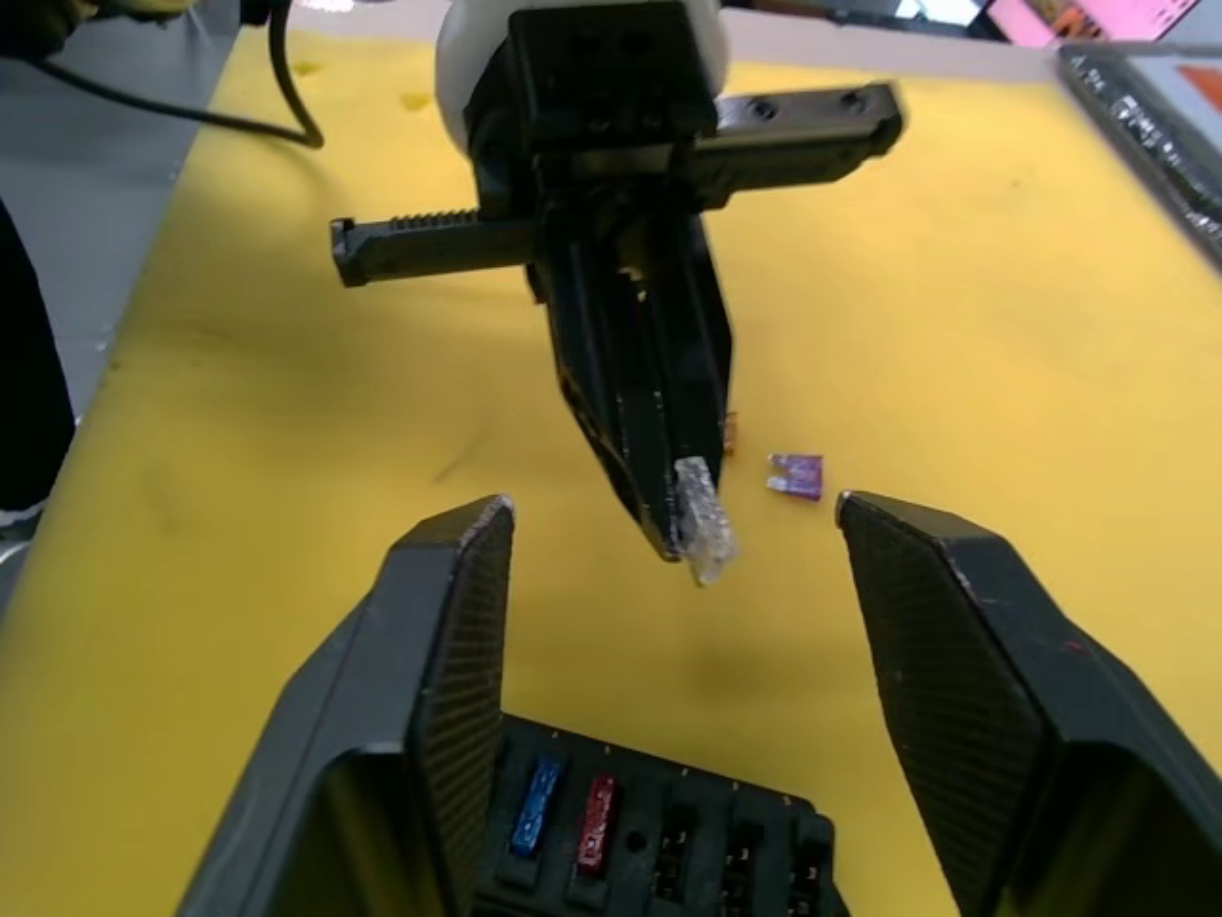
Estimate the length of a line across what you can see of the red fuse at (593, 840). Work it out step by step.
Real span ≈ 2.0 cm
Edges: (588, 876), (604, 776)
Span in the image = √((604 - 588)² + (876 - 776)²) = 101 px
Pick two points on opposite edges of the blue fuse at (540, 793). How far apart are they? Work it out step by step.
Real span ≈ 2.1 cm
Edges: (519, 856), (552, 758)
Span in the image = √((552 - 519)² + (856 - 758)²) = 103 px
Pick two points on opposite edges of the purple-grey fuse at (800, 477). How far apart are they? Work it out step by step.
Real span ≈ 1.9 cm
Edges: (768, 477), (823, 477)
Span in the image = 823 - 768 = 55 px
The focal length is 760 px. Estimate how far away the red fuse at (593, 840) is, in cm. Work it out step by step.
Depth = focal length · real span / span in the image = 760 · 2.0 / 101 = 15.0 cm
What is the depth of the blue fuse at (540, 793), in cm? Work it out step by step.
Depth = focal length · real span / span in the image = 760 · 2.1 / 103 = 15.5 cm
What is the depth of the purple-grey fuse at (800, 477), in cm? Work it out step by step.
Depth = focal length · real span / span in the image = 760 · 1.9 / 55 = 26.3 cm
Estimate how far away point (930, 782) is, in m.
0.076
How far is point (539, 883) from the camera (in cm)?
15.6
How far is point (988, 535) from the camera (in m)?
0.077
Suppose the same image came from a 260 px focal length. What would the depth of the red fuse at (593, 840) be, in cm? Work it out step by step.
Depth = focal length · real span / span in the image = 260 · 2.0 / 101 = 5.1 cm
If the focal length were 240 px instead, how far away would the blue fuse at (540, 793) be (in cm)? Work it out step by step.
Depth = focal length · real span / span in the image = 240 · 2.1 / 103 = 4.9 cm
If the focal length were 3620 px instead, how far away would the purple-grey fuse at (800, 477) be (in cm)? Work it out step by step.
Depth = focal length · real span / span in the image = 3620 · 1.9 / 55 = 125.1 cm
